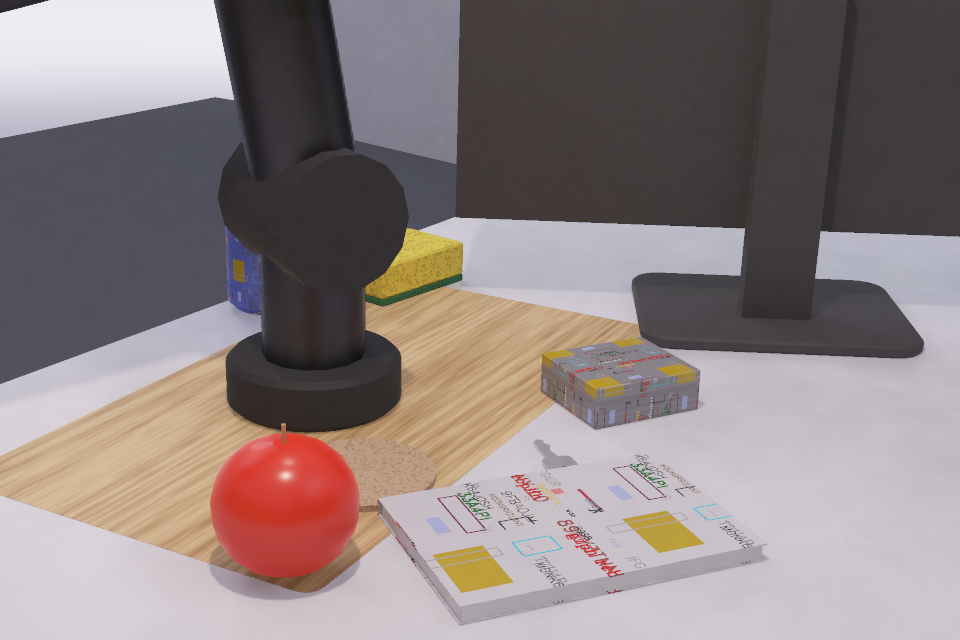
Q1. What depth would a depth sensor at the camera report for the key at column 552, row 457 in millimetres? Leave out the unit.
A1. 832

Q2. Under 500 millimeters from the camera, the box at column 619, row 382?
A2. No.

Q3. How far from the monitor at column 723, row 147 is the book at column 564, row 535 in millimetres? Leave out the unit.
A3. 442

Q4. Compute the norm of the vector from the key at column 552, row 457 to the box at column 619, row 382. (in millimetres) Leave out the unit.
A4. 81

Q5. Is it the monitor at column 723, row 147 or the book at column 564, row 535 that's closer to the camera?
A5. book

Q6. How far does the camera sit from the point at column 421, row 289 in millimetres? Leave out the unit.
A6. 1134

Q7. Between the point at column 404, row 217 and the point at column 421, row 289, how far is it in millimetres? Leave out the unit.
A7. 283

